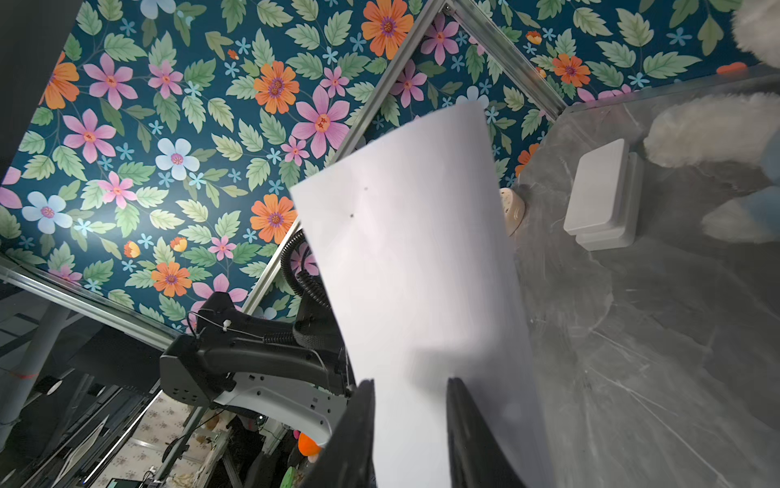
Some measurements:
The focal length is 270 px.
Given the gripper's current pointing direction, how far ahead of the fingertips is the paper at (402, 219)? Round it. 2 cm
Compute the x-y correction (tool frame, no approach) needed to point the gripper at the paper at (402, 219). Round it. Left by 0 cm, then up by 5 cm
